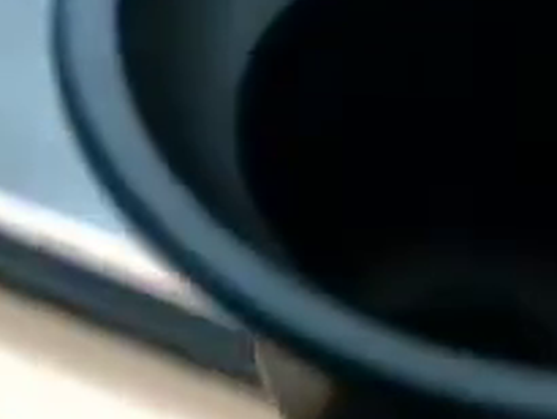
Looking through the camera, the surface at <31, 121> is about 1588 millimeters away.
From the viewpoint of this photo, the surface at <20, 112> is 1602 millimeters away.
As the crow flies, the surface at <172, 42> to the surface at <139, 355> is 315 millimeters.
Comparing how far the surface at <139, 355> and the surface at <221, 276> are from the camera, the nearer is the surface at <221, 276>.
The surface at <6, 341> lies at a distance from the surface at <221, 276> of about 347 millimeters.
The surface at <104, 322> sits 374 millimeters from the camera.
